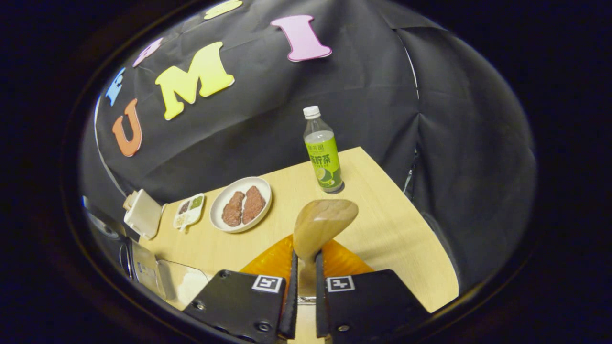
Please identify which of the green tea bottle at pixel (323,153) and the small divided dish at pixel (189,210) is nearest the camera.
(A) the small divided dish
(B) the green tea bottle
B
how far apart the wooden spoon at pixel (325,222) and the spot at pixel (247,142)
(A) 22.6 in
(B) 34.0 in
(C) 15.1 in
A
what depth is the wooden table at pixel (382,229) at
(A) 9.6 in
(B) 83.7 in
(C) 40.6 in
(D) 19.7 in
A
Which of the wooden spoon at pixel (325,222) or the spot at pixel (340,159) is the shorter distance from the camera?
(A) the spot at pixel (340,159)
(B) the wooden spoon at pixel (325,222)
B
Work out how far the green tea bottle at pixel (323,153) is from the wooden table at pixel (382,229).
(A) 7.9 in
(B) 5.1 in
A
